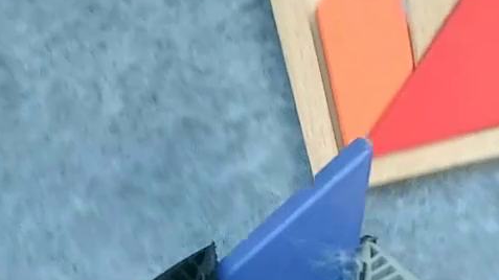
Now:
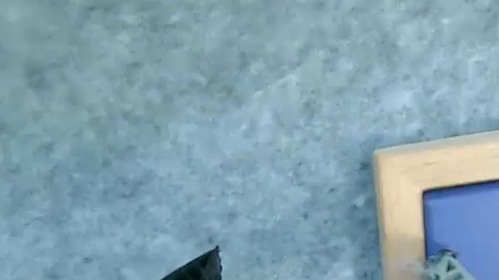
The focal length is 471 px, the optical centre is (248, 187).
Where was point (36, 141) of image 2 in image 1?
out of view
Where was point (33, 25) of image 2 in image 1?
out of view
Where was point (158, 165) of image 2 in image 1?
out of view
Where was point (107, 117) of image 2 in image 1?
out of view
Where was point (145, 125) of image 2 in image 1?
out of view
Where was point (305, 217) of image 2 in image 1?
out of view
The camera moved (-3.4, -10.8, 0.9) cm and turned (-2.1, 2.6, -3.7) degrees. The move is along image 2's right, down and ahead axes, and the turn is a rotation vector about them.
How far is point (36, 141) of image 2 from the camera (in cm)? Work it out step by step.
Match in image 1: out of view, so can't triangulate
Depth by eye: about 12.7 cm
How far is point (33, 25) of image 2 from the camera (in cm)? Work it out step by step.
Match in image 1: out of view, so can't triangulate
Depth by eye: about 11.7 cm
